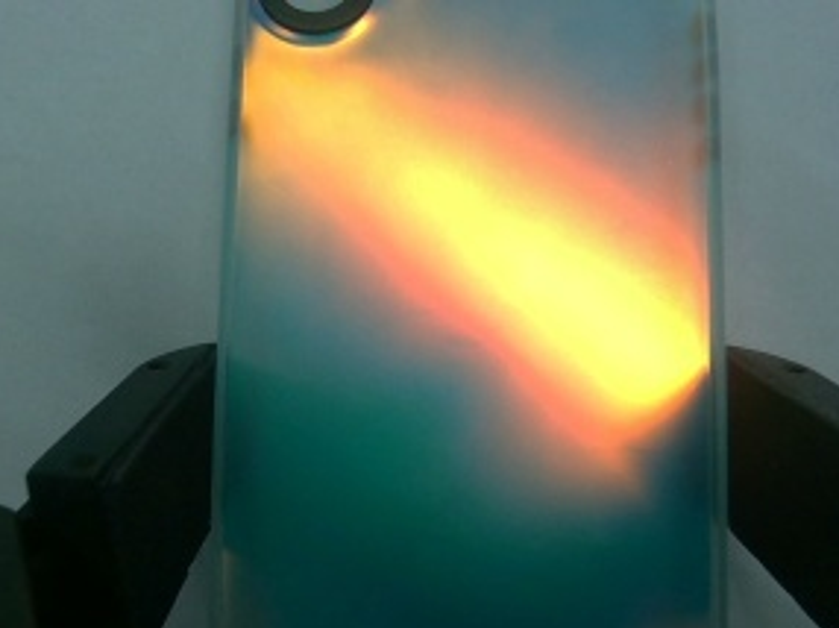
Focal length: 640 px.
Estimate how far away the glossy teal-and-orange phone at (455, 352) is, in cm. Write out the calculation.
Actual span ~ 6.7 cm
Edge pixels: (221, 352), (717, 352)
Apparent span = 717 - 221 = 496 px
Distance = focal length * actual span / apparent span = 640 * 6.7 / 496 = 8.6 cm
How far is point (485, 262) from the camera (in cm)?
8.7
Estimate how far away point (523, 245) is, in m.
0.087
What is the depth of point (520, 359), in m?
0.086
